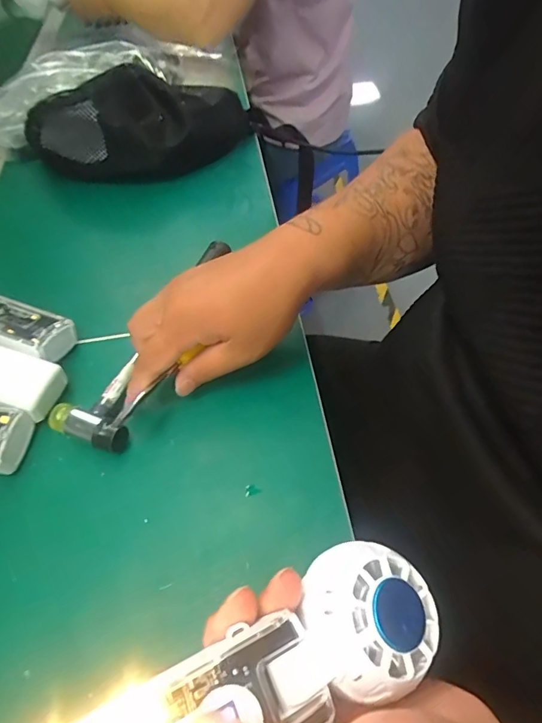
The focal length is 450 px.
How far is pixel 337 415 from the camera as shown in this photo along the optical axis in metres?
0.394

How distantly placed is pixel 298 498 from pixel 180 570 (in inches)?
3.58

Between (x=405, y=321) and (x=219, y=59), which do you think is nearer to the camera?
(x=405, y=321)

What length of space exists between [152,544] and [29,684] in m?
0.098

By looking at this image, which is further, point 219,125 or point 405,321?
point 219,125

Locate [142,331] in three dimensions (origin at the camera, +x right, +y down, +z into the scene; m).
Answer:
(-0.099, -0.023, 0.344)

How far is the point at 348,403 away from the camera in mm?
394

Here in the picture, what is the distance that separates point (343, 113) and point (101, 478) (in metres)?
0.970

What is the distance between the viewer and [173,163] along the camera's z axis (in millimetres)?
533

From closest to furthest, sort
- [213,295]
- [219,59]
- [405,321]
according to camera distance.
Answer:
[213,295]
[405,321]
[219,59]

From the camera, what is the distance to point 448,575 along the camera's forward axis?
26.5 centimetres

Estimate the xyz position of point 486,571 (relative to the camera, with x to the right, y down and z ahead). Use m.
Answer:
(0.123, 0.120, 0.255)

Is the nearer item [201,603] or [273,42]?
[201,603]

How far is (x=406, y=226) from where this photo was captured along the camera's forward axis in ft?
1.227

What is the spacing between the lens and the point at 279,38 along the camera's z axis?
33.45 inches

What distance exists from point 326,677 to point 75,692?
16.2 centimetres

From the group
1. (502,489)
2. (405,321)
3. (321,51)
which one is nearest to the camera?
(502,489)

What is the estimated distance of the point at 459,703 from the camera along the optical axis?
0.185 metres

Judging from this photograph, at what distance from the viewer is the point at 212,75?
2.630ft

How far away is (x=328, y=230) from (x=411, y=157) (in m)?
0.126

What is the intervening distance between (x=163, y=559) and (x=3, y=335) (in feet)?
0.745

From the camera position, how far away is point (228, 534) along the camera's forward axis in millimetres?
301

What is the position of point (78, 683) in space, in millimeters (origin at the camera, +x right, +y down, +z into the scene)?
(-111, 184, 256)
